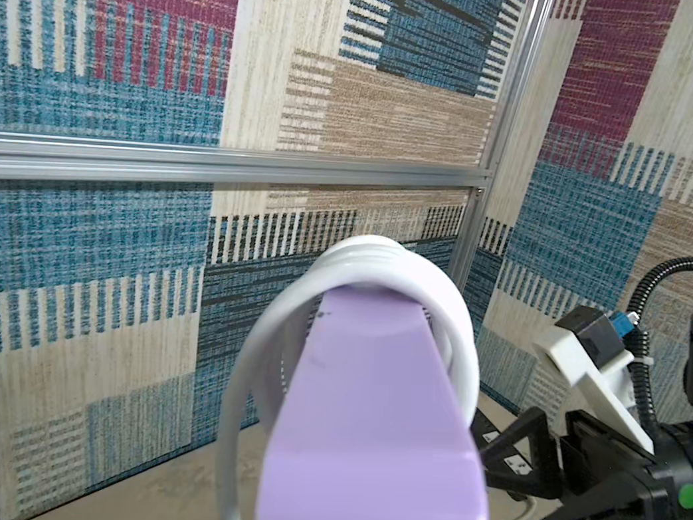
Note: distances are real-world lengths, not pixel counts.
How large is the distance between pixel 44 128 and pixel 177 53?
4.98 inches

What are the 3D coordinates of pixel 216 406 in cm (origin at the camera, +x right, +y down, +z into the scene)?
(-17.9, 19.0, 62.8)

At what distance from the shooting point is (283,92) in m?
0.516

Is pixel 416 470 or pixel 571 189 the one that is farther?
pixel 571 189

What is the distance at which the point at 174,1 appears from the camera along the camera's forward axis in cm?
39.8

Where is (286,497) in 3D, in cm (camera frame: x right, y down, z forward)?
(-0.9, 3.3, 6.6)

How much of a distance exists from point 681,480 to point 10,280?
0.520 meters

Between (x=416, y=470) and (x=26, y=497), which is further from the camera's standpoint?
(x=26, y=497)

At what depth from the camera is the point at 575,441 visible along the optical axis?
32.6cm

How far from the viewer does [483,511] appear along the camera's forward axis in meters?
0.066

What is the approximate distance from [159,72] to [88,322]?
0.241 metres

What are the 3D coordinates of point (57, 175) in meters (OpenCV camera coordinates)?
(-0.236, -0.064, 0.379)

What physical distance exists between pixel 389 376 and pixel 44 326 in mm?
448

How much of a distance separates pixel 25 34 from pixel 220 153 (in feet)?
0.590

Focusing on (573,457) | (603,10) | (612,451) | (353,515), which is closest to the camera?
(353,515)

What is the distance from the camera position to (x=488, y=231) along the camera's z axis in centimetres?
89.6

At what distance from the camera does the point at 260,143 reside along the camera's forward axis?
524mm

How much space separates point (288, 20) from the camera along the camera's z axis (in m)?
0.484

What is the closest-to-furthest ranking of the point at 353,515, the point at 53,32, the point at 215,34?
the point at 353,515, the point at 53,32, the point at 215,34

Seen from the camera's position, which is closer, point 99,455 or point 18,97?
point 18,97

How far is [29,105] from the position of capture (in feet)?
1.183

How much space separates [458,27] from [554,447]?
57.3cm

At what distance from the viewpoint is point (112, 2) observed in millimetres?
368
